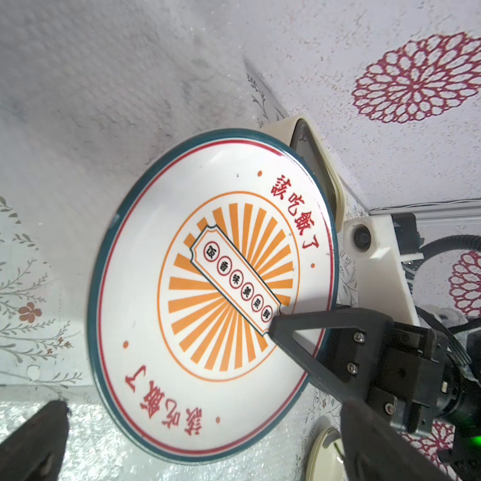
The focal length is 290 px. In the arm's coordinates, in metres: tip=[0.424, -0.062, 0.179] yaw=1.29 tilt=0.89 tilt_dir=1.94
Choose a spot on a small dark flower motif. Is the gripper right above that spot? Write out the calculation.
Small dark flower motif: at (30, 312)
Where the gripper would land: (126, 367)
Offset right in the picture ≈ -0.016 m
Offset up in the picture ≈ 0.013 m
Picture right, in the arm's axes = (cos(yaw), sin(yaw)) = (cos(1.29), sin(1.29)) = (0.277, 0.961)
Picture up, in the arm's axes = (-sin(yaw), cos(yaw)) = (-0.961, 0.277)
Move = offset right × picture right + offset up × picture up = -0.016 × (0.277, 0.961) + 0.013 × (-0.961, 0.277) = (-0.017, -0.012) m
Goal = tip + move = (0.424, -0.062) + (-0.017, -0.012) = (0.407, -0.074) m
Length of the move = √((-0.017)² + (-0.012)²) = 0.021 m
Lined up (within 0.02 m)? 0.021 ≥ 0.02, so no
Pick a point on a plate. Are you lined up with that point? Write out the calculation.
Plate: at (218, 253)
Where the gripper would land: (126, 367)
Offset right in the picture ≈ 0.056 m
Offset up in the picture ≈ 0.051 m
Picture right, in the arm's axes = (cos(yaw), sin(yaw)) = (cos(1.29), sin(1.29)) = (0.277, 0.961)
Picture up, in the arm's axes = (-sin(yaw), cos(yaw)) = (-0.961, 0.277)
Move = offset right × picture right + offset up × picture up = 0.056 × (0.277, 0.961) + 0.051 × (-0.961, 0.277) = (-0.033, 0.068) m
Goal = tip + move = (0.424, -0.062) + (-0.033, 0.068) = (0.391, 0.006) m
Length of the move = √((-0.033)² + 0.068²) = 0.076 m
Lined up (within 0.02 m)? 0.076 ≥ 0.02, so no
